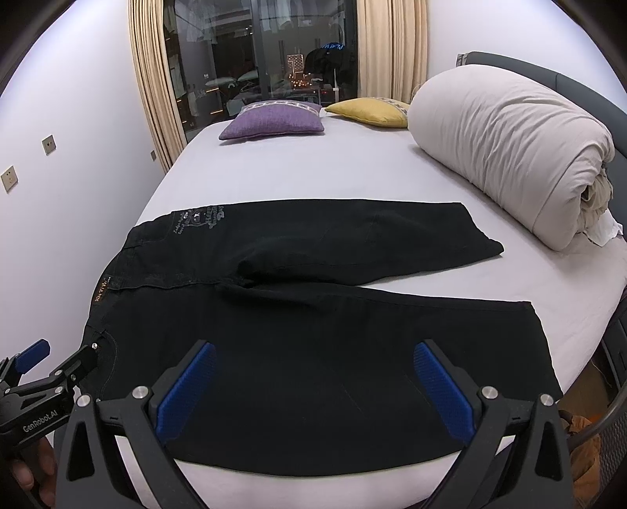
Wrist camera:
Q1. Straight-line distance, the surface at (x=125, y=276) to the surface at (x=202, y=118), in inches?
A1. 128.8

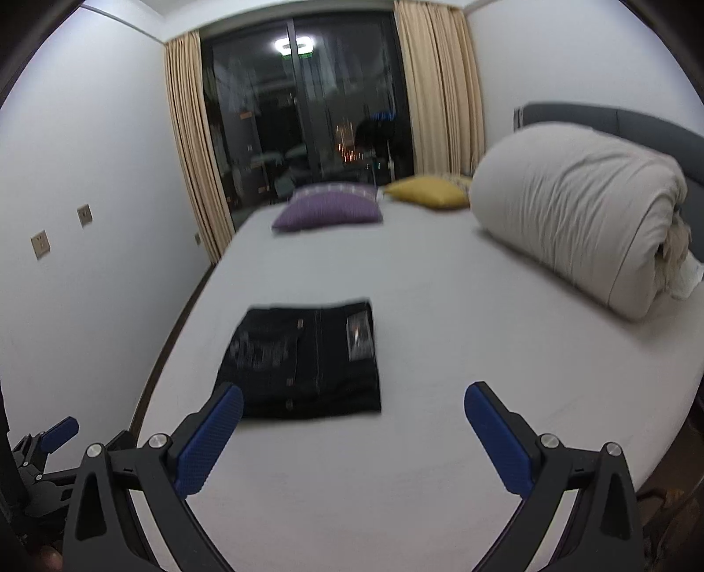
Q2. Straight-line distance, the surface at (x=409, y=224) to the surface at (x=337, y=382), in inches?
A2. 31.6

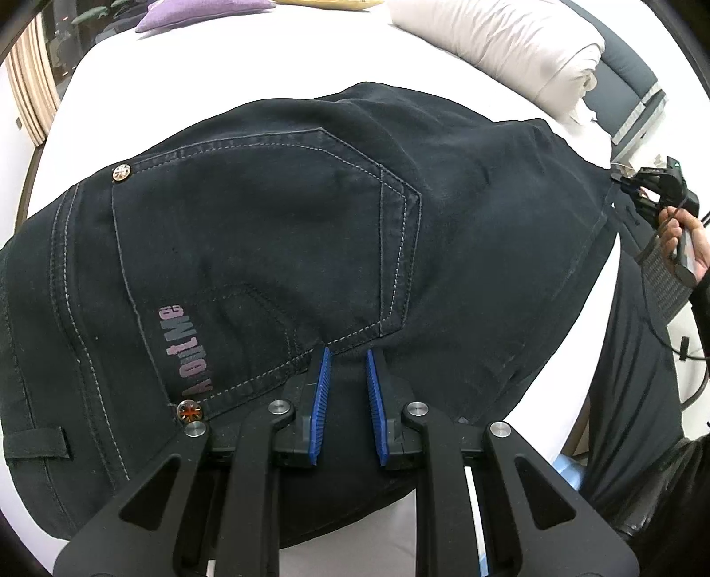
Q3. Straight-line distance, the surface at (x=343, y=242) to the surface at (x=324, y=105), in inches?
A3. 4.1

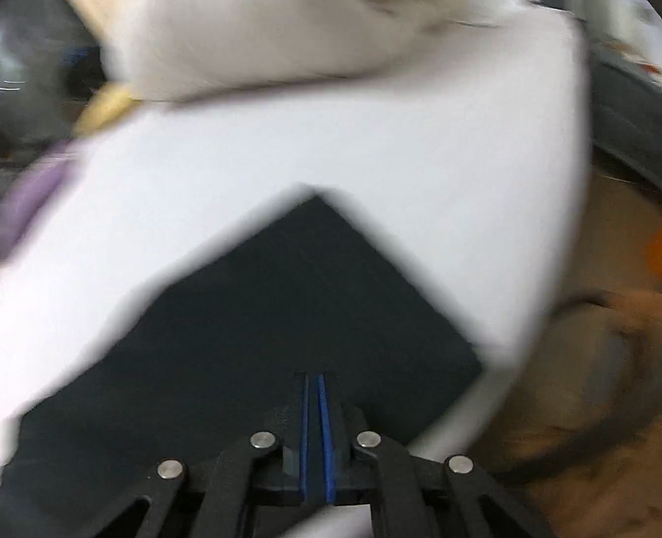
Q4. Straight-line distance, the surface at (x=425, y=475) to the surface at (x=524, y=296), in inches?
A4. 5.9

